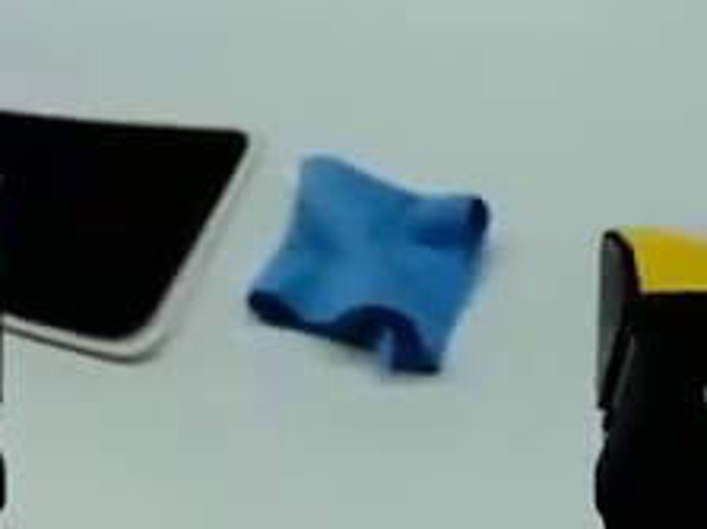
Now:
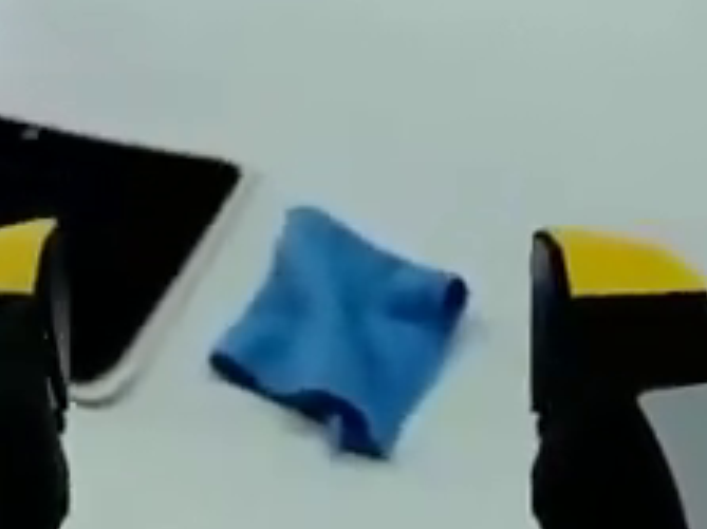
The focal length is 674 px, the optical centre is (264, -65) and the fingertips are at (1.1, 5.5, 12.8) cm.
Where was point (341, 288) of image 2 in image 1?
[365, 222]
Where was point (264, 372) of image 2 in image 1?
[304, 303]
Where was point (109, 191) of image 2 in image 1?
[126, 167]
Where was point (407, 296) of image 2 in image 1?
[429, 223]
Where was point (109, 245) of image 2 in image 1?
[130, 213]
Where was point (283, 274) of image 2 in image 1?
[307, 216]
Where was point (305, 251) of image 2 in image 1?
[325, 195]
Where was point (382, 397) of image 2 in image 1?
[424, 313]
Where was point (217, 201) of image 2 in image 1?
[230, 165]
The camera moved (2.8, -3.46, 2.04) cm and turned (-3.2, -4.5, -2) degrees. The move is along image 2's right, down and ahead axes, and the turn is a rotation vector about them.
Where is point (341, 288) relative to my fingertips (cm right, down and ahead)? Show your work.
Same point in image 1: (365, 222)
Lens distortion: too large to triangulate
Depth ≈ 23.5 cm
Right of the camera ≈ 3.0 cm
Down from the camera ≈ 13.7 cm
Offset = (right, down, depth) − fingertips = (3.0, 13.7, 23.5) − (1.1, 5.5, 12.8) = (1.9, 8.2, 10.7) cm
Between the fingers? no
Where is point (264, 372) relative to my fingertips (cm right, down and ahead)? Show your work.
Same point in image 1: (304, 303)
Lens distortion: too large to triangulate
Depth ≈ 21.1 cm
Right of the camera ≈ 0.0 cm
Down from the camera ≈ 16.2 cm
Offset = (right, down, depth) − fingertips = (0.0, 16.2, 21.1) − (1.1, 5.5, 12.8) = (-1.1, 10.7, 8.3) cm
Between the fingers? no
